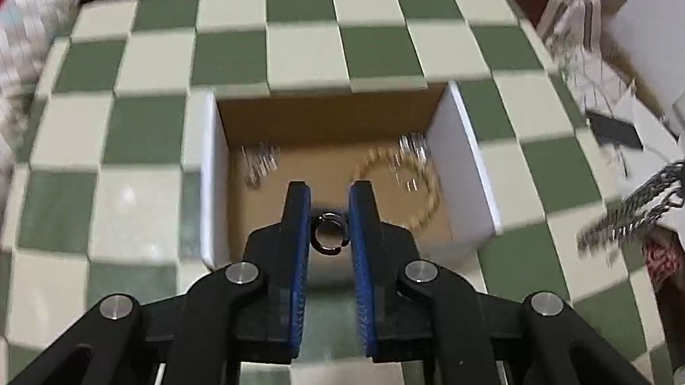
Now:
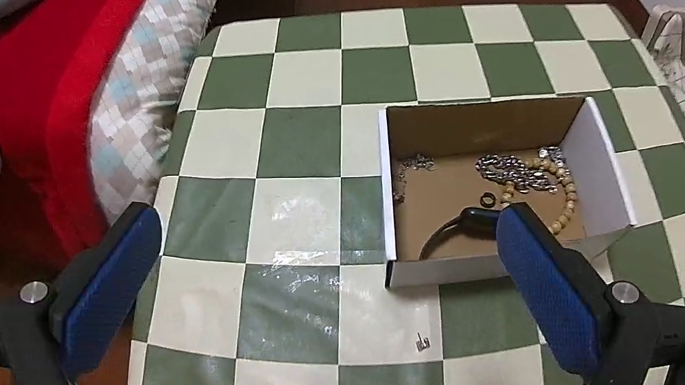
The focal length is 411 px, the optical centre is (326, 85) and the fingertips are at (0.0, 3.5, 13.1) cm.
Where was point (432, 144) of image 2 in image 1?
[277, 131]
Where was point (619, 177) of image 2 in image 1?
[480, 170]
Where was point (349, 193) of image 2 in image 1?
[190, 184]
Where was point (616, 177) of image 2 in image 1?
[477, 170]
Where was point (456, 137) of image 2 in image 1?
[306, 124]
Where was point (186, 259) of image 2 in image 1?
[35, 250]
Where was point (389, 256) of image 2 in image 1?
[207, 248]
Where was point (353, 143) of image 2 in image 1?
[197, 130]
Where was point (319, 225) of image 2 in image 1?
[159, 216]
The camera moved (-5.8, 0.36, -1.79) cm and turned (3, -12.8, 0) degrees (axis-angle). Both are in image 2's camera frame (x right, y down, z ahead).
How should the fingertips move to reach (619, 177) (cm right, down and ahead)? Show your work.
Same point in image 1: (480, 170)
Lens distortion: too large to triangulate
Estimated depth ≈ 24.0 cm
Right of the camera ≈ 21.5 cm
Down from the camera ≈ 6.8 cm
Offset = (right, down, depth) - fingertips = (21.5, 6.8, 24.0) - (0.0, 3.5, 13.1) = (21.5, 3.3, 10.9) cm
Between the fingers? no
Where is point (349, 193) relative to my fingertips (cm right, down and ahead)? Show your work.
Same point in image 1: (190, 184)
Lens distortion: too large to triangulate
Estimated depth ≈ 34.0 cm
Right of the camera ≈ 1.9 cm
Down from the camera ≈ 9.2 cm
Offset = (right, down, depth) - fingertips = (1.9, 9.2, 34.0) - (0.0, 3.5, 13.1) = (1.9, 5.7, 20.9) cm
Between the fingers? no
